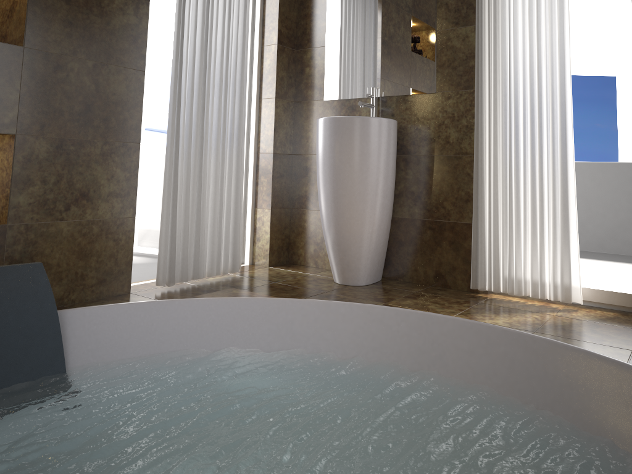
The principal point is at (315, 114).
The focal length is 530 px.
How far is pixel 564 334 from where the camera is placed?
6.82ft

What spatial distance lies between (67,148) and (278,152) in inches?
56.1

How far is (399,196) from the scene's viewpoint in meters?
3.09

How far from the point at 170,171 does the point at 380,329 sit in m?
1.51

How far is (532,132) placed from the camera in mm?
2650

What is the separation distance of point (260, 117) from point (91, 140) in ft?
4.23

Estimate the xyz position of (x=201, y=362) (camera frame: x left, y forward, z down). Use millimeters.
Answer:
(300, 1395, 649)

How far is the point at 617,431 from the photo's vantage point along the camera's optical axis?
1072 millimetres

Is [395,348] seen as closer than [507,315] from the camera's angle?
Yes

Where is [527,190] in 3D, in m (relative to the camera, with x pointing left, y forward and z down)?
(-1.06, 2.67, 0.38)

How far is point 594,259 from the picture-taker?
14.0 ft

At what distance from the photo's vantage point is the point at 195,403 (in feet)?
3.89

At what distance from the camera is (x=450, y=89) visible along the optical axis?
2.97m

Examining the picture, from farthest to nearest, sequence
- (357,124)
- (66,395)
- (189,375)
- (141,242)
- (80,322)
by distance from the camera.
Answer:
(141,242) > (357,124) > (80,322) > (189,375) > (66,395)

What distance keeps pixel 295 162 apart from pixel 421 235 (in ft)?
3.25

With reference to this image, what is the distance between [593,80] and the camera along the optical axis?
55.6ft

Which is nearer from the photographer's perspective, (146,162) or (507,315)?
(507,315)

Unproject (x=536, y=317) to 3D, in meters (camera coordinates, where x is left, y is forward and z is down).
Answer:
(-0.96, 2.32, 0.88)

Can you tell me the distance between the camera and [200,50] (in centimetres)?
288

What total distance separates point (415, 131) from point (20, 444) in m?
2.43

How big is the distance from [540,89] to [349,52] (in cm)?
120

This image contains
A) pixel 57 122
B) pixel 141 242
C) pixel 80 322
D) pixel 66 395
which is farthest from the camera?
pixel 141 242

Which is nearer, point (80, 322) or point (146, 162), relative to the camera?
point (80, 322)
